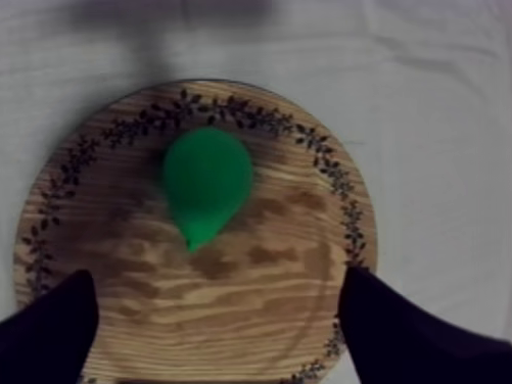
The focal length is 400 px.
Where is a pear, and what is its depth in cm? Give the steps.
Location: (206, 184)
Opposite edges: (183, 135), (228, 220)
Size in pixels = √((228 - 183)² + (220 - 135)²) = 96 px
Physical size ≈ 6.3 cm
Depth = focal length × physical size / size in pixels = 400 × 6.3 / 96 = 26.2 cm
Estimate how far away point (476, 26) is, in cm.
35.0
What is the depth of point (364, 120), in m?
0.332
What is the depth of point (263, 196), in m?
0.318
